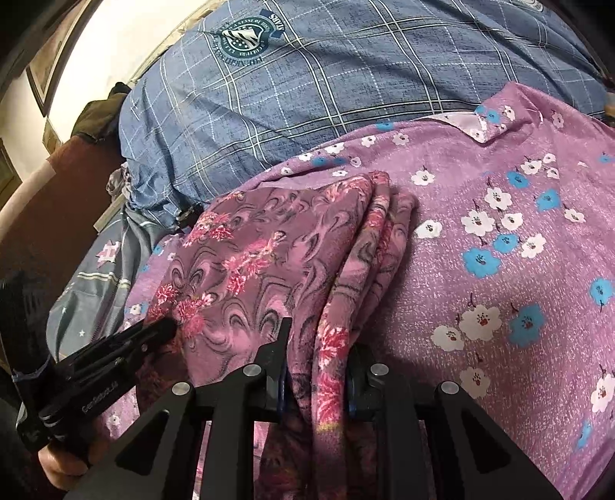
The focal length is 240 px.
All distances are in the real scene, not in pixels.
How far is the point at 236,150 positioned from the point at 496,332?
0.444 metres

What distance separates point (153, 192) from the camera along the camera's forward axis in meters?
0.471

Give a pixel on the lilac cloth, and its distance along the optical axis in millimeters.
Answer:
(500, 231), 124 millimeters

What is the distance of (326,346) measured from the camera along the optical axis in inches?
3.33

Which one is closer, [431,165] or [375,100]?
[431,165]

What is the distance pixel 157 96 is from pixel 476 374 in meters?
0.692

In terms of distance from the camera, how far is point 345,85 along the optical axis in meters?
0.283

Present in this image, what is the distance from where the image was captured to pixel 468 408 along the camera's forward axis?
5.2 centimetres

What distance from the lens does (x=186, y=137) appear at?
403 mm

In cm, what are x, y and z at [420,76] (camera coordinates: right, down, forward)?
(15.6, -26.7, 23.5)

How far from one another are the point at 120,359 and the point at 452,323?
0.214 m

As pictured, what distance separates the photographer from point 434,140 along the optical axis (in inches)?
9.53

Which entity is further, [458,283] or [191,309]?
[191,309]

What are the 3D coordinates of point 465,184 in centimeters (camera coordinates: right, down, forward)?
(13.3, -6.8, 16.5)

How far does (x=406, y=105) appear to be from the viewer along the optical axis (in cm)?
27.1

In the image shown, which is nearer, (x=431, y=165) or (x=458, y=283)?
(x=458, y=283)

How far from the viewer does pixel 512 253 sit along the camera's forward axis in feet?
0.361

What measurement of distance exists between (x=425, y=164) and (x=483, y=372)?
0.212m

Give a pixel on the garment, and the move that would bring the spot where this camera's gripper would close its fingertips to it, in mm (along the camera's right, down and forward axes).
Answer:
(269, 250), offset (-30, -44, 32)
